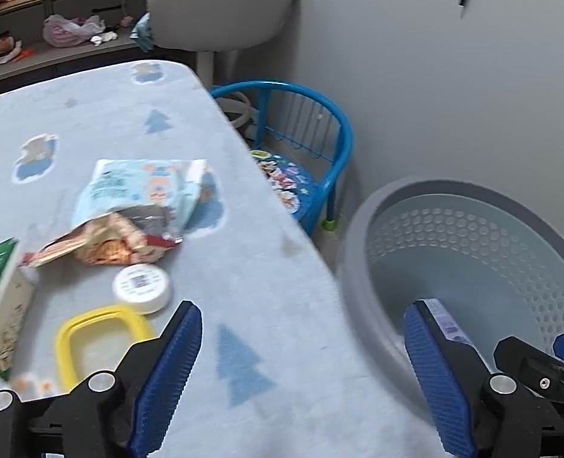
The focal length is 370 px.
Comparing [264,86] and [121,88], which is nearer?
[121,88]

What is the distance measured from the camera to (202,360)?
0.22 meters

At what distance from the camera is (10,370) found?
0.608ft

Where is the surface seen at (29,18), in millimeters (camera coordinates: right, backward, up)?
(-937, -948, 756)

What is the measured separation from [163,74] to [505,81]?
0.49m

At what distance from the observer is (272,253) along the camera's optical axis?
0.28 metres

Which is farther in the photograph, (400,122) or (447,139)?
(400,122)

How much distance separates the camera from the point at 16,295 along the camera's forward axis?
0.20 metres

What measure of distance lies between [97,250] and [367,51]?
2.039 ft

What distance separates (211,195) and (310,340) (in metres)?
0.16

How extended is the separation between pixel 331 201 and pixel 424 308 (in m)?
0.76

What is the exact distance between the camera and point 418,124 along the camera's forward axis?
59.3cm

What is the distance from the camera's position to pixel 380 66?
0.63 m

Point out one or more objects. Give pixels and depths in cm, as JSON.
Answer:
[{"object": "blue tablecloth", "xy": [0, 175], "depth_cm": 31.2}, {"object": "grey swivel chair", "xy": [223, 6], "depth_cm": 69.9}, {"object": "white round cap", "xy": [143, 286], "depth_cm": 23.4}, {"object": "yellow lid", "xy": [103, 340], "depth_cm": 21.5}, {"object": "green carton", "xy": [0, 301], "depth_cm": 18.2}]

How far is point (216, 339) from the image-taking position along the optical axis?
9.03 inches

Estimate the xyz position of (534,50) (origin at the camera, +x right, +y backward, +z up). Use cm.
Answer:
(32.7, -35.8, 23.4)

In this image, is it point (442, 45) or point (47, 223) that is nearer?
point (47, 223)

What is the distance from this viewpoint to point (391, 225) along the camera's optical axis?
34.7 centimetres
